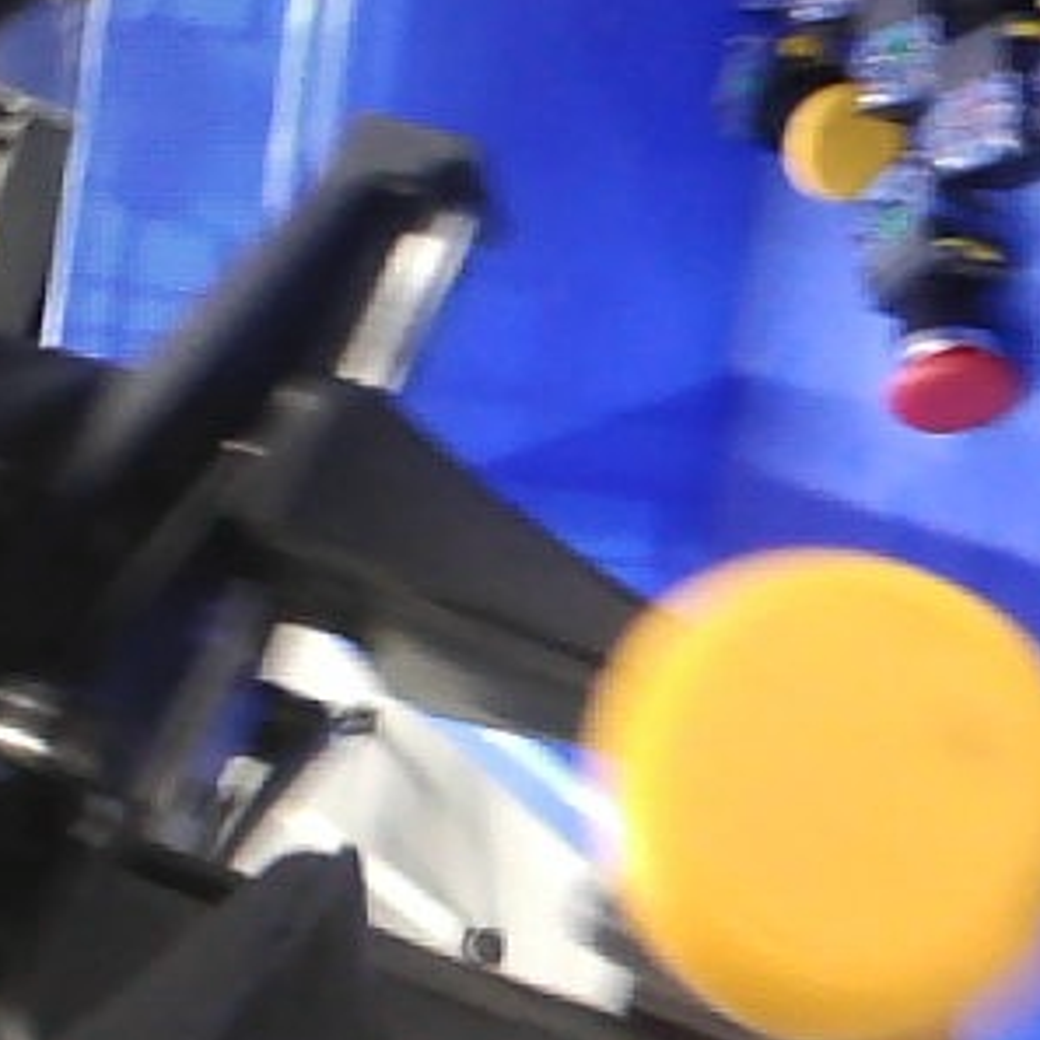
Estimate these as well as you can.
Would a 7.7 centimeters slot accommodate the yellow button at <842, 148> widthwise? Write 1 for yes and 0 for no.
1
